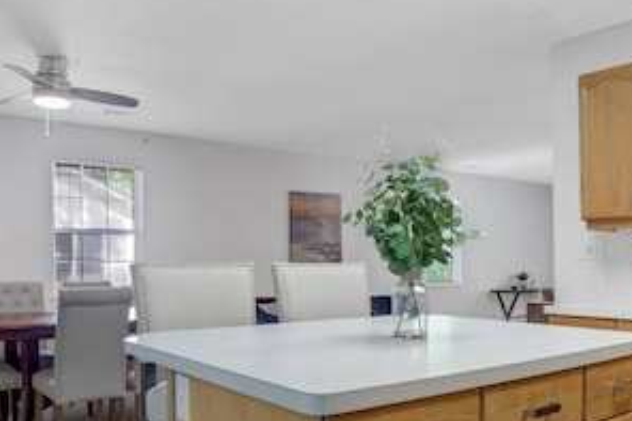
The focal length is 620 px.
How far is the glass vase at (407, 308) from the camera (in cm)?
187.4
